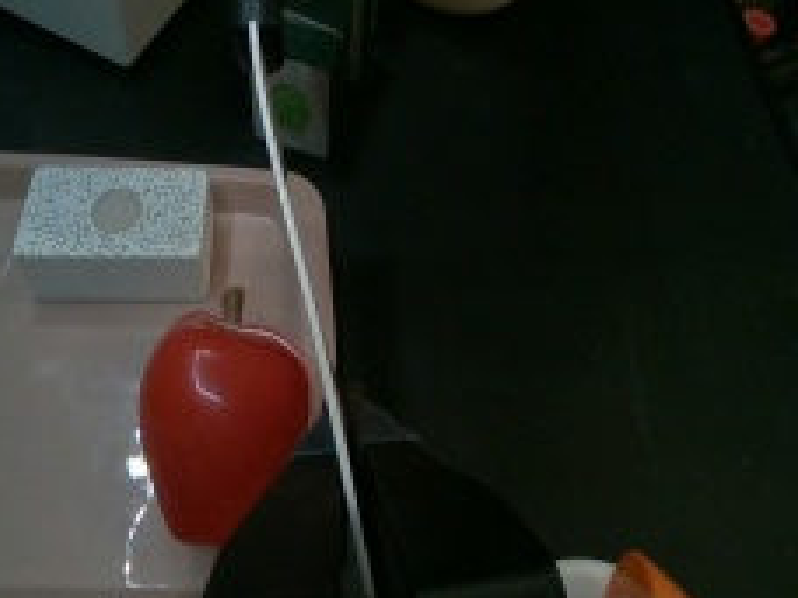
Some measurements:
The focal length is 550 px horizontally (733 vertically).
<question>If the small white rectangular block at [85, 236] were pushed to the left in the image, would it end up nearer the photo's centre?
(a) no
(b) yes</question>
<answer>a</answer>
<question>A card covers exactly one half of the image, left or right. Which half must it be if the small white rectangular block at [85, 236] is showing?
(a) left
(b) right</question>
<answer>b</answer>
